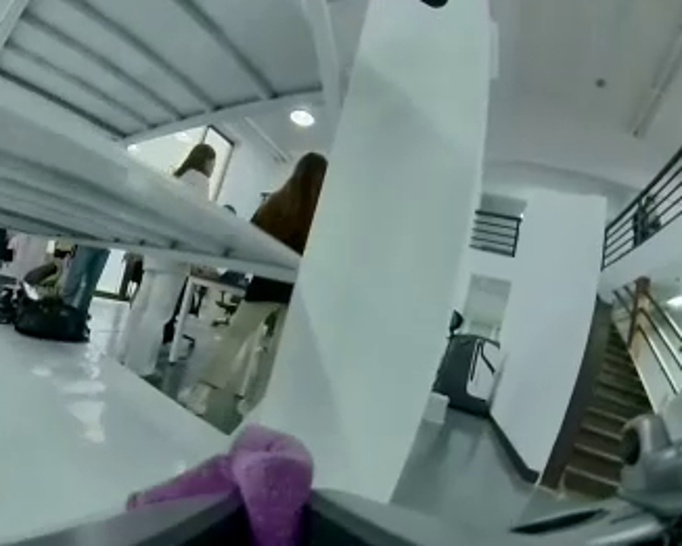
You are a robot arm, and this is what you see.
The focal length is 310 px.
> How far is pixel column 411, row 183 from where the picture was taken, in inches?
The camera is 17.4 in from pixel column 411, row 183.
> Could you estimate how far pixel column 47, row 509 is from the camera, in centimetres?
Looks like 19.8 cm.
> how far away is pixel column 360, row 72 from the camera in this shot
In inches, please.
20.3 in from the camera.
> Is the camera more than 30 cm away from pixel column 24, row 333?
yes
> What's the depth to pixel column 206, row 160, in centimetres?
The camera is 193.0 cm from pixel column 206, row 160.
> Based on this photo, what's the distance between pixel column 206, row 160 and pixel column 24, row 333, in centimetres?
It comes to 155.5 cm.
